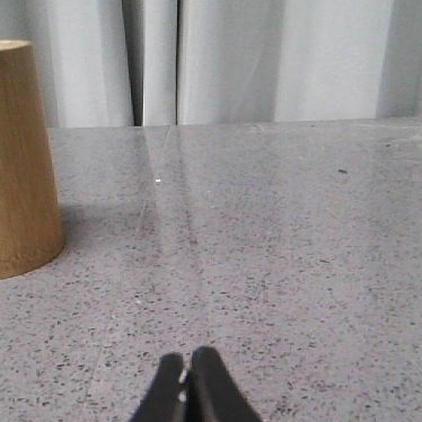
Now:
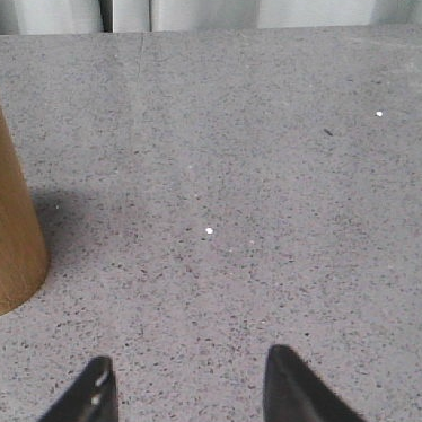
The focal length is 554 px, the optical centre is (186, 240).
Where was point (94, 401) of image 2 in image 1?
on the gripper
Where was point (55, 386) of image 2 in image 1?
[57, 323]
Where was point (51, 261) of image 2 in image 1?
[66, 244]
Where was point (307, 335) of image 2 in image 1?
[330, 290]
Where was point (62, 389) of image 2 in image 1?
[64, 325]
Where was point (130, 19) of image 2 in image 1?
[158, 114]
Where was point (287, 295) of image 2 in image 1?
[307, 264]
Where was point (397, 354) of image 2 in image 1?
out of view
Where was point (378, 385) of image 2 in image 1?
[412, 323]
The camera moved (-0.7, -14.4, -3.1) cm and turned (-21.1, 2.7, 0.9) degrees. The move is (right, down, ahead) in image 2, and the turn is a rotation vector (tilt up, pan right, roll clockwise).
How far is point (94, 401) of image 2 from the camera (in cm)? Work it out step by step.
Same point in image 1: it moves with the camera, so can't triangulate
Depth by eye ≈ 9.1 cm
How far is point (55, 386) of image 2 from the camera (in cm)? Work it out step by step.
Same point in image 1: (57, 323)
Lens distortion: small
Without the rotation = (57, 323) rotated by (21.1, -2.7, -0.9) degrees = (27, 118)
Shift in y = 118 - 386 = -268 px
Pixels from centre = 118 - 240 = -122 px
Depth = (focal length · move down - pixels from centre · move ahead) / shift = (554 · (-14.4) - (-122) · (-3.1)) / (-268) = (-7977.6 - 378.2) / (-268) = -8355.8 / (-268) = 31.2 cm
